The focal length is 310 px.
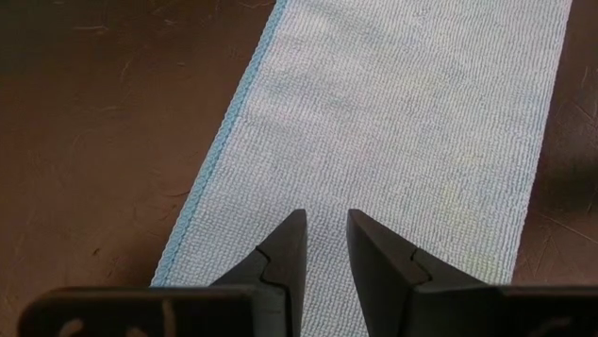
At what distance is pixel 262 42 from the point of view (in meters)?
0.143

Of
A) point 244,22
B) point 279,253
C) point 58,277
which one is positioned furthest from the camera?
point 244,22

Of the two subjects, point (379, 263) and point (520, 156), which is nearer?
point (379, 263)

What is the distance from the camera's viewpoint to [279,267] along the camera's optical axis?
0.213 ft

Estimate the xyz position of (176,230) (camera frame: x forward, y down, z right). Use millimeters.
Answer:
(123, 25, -49)

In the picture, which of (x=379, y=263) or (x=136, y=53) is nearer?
(x=379, y=263)

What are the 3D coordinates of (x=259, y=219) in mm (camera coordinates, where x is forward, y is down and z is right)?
(129, 22, -17)

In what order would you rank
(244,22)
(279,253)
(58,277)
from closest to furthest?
(279,253), (58,277), (244,22)

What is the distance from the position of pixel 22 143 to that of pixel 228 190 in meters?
0.081

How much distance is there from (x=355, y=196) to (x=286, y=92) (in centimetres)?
5.7

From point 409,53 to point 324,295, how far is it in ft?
0.407

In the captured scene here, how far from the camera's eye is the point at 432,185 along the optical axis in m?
0.145

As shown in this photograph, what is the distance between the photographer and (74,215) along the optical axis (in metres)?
0.117

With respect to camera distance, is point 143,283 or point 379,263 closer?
point 379,263

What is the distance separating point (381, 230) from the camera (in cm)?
8.6

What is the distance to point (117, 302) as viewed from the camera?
3.5 centimetres

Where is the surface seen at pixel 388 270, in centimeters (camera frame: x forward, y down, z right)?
(6.9, 2.3, 2.0)

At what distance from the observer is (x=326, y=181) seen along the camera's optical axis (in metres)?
0.137

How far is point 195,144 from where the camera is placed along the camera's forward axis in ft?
0.428

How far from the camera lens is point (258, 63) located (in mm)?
140

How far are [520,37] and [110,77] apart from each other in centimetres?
21.2

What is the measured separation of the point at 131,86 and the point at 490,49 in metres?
0.182
